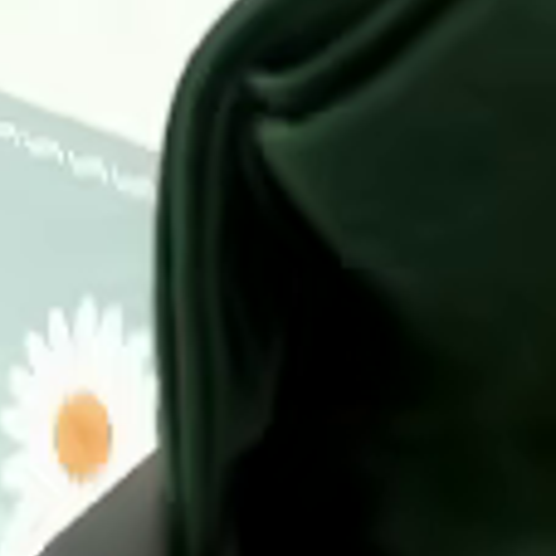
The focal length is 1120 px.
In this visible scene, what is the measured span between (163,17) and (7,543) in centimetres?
26.6

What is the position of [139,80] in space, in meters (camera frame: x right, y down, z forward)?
(-0.064, -0.091, 0.507)

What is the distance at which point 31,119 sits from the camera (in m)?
0.554

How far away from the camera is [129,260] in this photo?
503mm

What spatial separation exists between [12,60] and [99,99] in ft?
0.243

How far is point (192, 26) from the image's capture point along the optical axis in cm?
48.8

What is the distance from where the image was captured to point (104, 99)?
1.710 ft

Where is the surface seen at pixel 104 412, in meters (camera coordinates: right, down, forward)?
(-0.079, 0.061, 0.506)

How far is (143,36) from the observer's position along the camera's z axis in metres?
0.507

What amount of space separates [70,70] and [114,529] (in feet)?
1.375

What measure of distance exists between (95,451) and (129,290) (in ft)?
0.249

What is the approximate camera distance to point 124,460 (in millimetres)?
495

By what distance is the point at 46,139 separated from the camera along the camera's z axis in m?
0.546

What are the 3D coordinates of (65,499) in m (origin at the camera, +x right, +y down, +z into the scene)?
(-0.099, 0.104, 0.519)

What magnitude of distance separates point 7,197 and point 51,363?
0.302 feet

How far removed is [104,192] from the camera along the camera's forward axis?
0.517 metres

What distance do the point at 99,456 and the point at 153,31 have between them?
195 millimetres

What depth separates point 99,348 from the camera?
0.511 metres
